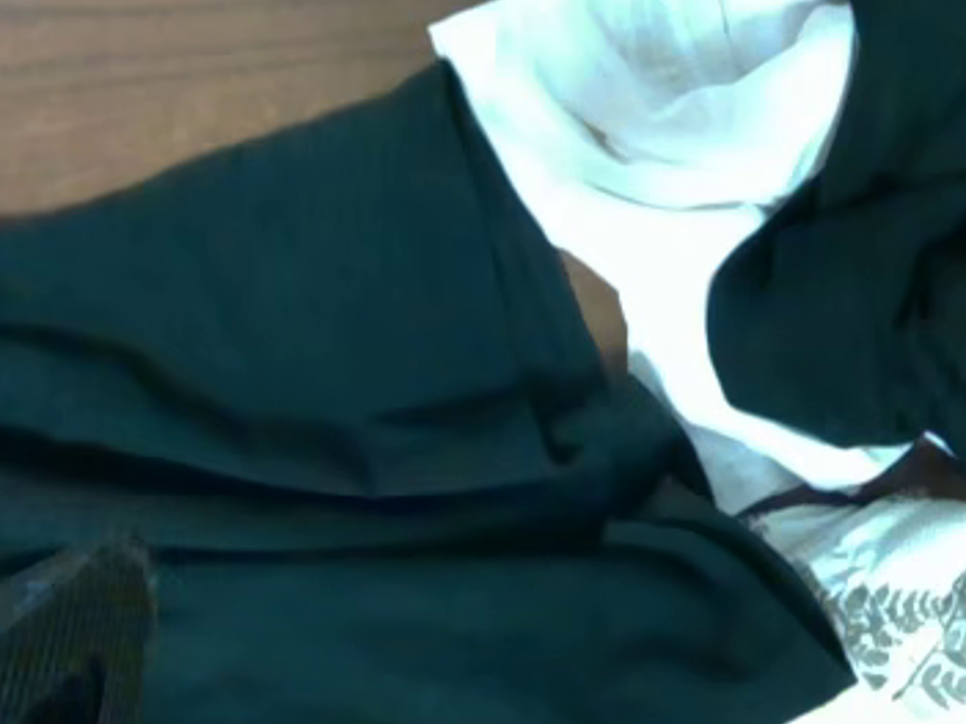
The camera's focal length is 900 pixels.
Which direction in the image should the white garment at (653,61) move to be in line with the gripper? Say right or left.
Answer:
left
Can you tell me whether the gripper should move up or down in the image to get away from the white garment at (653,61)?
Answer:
down
